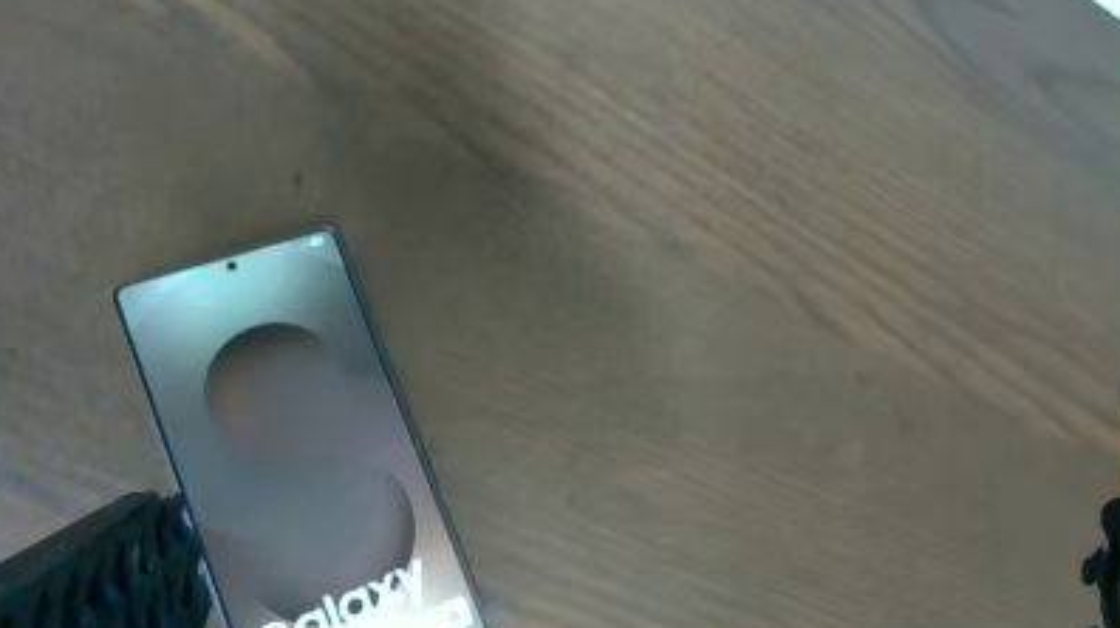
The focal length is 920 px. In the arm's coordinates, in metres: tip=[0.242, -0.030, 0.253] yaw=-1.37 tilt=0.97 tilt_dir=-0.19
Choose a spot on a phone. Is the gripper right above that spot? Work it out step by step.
Phone: at (287, 434)
Where the gripper would land: (280, 594)
Offset right in the image ≈ -0.007 m
Offset up in the image ≈ 0.051 m
Image right, in the arm's axes = (cos(yaw), sin(yaw)) = (cos(-1.37), sin(-1.37)) = (0.199, -0.980)
Image up, in the arm's axes = (-sin(yaw), cos(yaw)) = (0.980, 0.199)
Move = offset right * image right + offset up * image up = -0.007 * (0.199, -0.980) + 0.051 * (0.980, 0.199) = (0.049, 0.017) m
New position = tip + move = (0.242, -0.030) + (0.049, 0.017) = (0.291, -0.013) m
Length of the move = sqrt(0.049^2 + 0.017^2) = 0.052 m
Lined up (within 0.02 m)? 0.052 >= 0.02, so no
